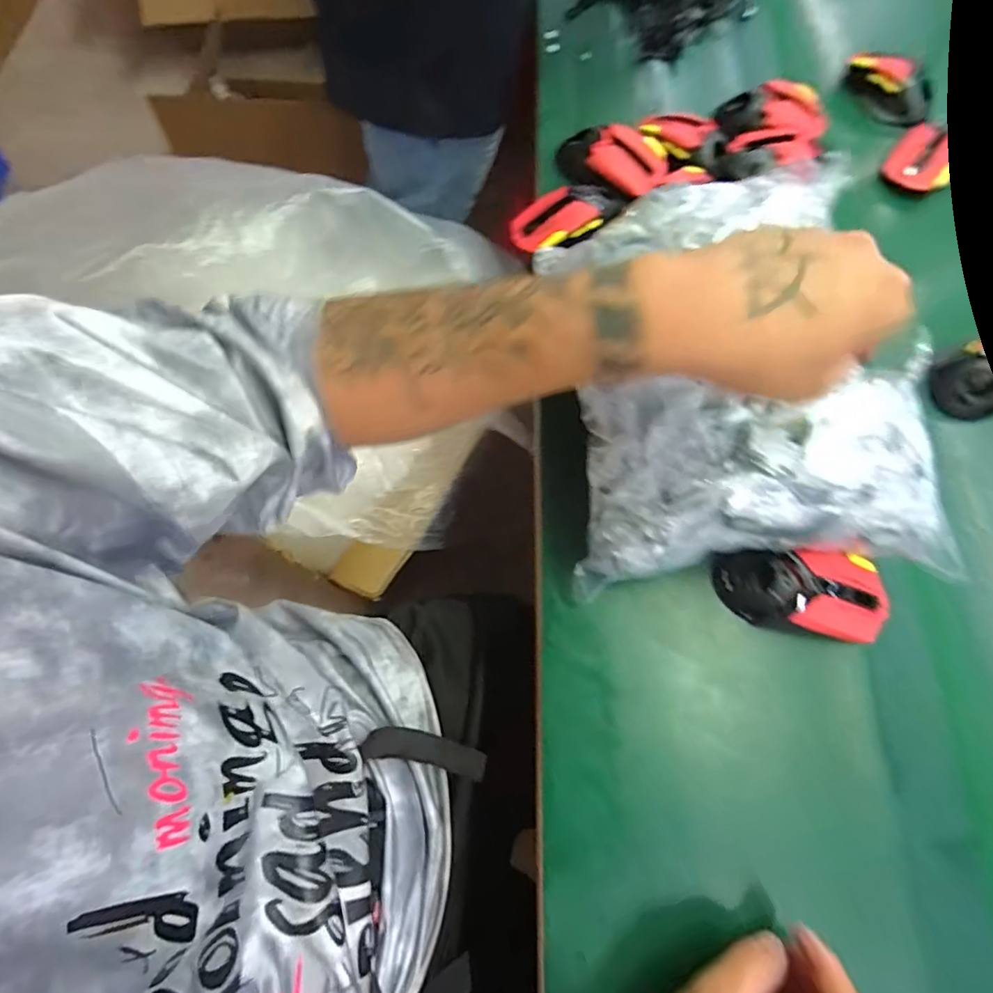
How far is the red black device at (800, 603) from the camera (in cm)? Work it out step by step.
Endpoints: (710, 575), (890, 605)
True size: about 14.1 cm
Apparent size = sqrt((890 - 710)^2 + (605 - 575)^2) = 182 px
Focal length: about 530 px
Depth = focal length * true size / apparent size = 530 * 14.1 / 182 = 41.1 cm
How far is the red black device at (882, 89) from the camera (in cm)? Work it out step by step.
Endpoints: (844, 86), (931, 87)
True size: about 9.7 cm
Apparent size = sqrt((931 - 844)^2 + (87 - 86)^2) = 87 px
Depth = focal length * true size / apparent size = 530 * 9.7 / 87 = 59.1 cm
